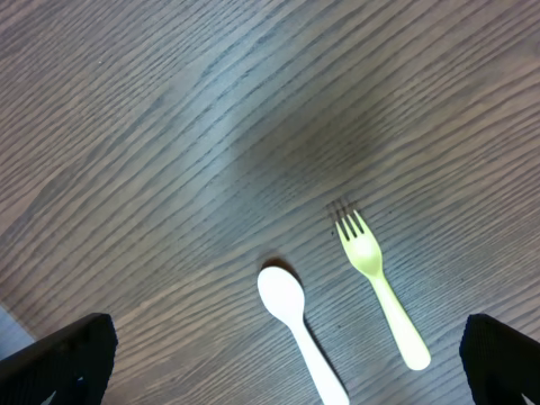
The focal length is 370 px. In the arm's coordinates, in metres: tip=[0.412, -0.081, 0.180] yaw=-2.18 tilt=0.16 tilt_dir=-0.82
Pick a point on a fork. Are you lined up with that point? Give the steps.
Fork: at (361, 248)
Where the gripper would land: (275, 180)
Offset right in the image: about 0.067 m
Offset up in the image: about -0.051 m
Image right, in the arm's axes = (cos(yaw), sin(yaw)) = (cos(-2.18), sin(-2.18)) = (-0.572, -0.820)
Image up, in the arm's axes = (-sin(yaw), cos(yaw)) = (0.820, -0.572)
Move = offset right * image right + offset up * image up = 0.067 * (-0.572, -0.820) + (-0.051) * (0.820, -0.572) = (-0.080, -0.026) m
Goal = tip + move = (0.412, -0.081) + (-0.080, -0.026) = (0.332, -0.107) m
Length of the move = sqrt((-0.080)^2 + (-0.026)^2) = 0.084 m
Lined up (within 0.02 m)? 0.084 >= 0.02, so no
